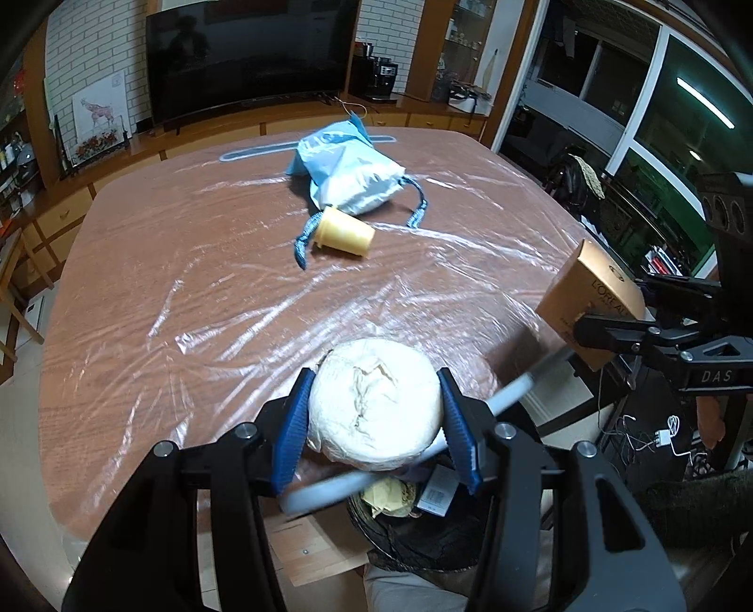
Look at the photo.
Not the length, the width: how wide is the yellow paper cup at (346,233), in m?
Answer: 0.027
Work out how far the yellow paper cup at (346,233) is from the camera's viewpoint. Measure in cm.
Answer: 21.2
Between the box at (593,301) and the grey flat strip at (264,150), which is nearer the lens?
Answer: box
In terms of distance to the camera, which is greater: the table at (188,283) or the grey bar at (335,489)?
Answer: table
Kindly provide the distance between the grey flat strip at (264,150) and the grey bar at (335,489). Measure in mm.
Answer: 399
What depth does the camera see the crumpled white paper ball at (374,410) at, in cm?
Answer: 9.6
